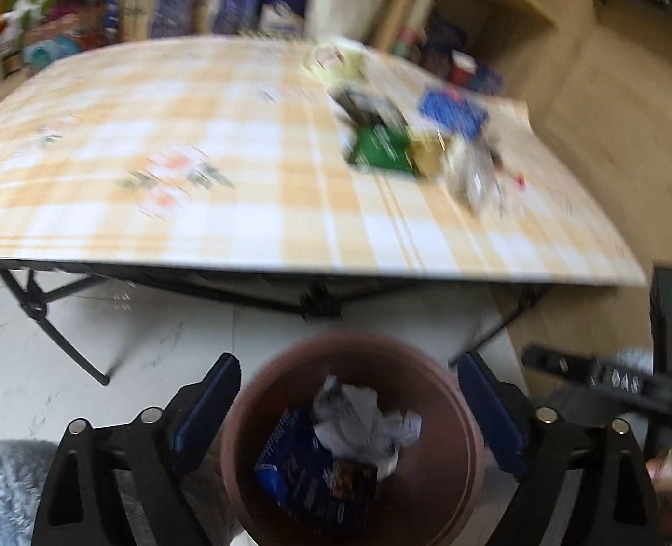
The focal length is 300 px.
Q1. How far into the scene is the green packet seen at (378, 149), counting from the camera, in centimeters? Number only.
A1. 20.4

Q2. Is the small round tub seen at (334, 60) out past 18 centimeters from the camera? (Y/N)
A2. Y

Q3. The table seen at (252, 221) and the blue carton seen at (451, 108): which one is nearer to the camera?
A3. table

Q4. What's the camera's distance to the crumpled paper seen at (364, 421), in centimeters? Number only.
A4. 30.5

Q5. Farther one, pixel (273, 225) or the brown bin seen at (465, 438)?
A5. brown bin seen at (465, 438)

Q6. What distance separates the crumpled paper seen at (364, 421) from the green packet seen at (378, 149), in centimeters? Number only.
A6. 27.8

